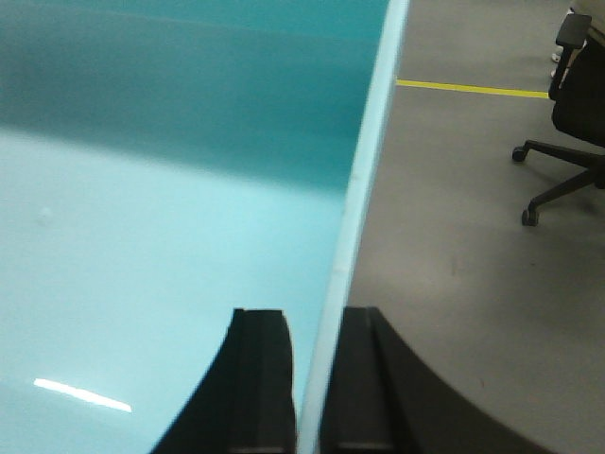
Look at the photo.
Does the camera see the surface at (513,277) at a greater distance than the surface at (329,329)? Yes.
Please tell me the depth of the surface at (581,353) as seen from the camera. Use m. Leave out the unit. 1.36
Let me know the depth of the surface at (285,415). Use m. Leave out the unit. 0.08
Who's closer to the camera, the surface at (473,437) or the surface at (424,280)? surface at (473,437)
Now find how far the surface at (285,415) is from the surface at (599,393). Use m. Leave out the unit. 1.50
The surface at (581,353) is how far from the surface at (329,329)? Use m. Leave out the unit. 1.54
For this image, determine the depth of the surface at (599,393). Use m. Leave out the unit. 1.26
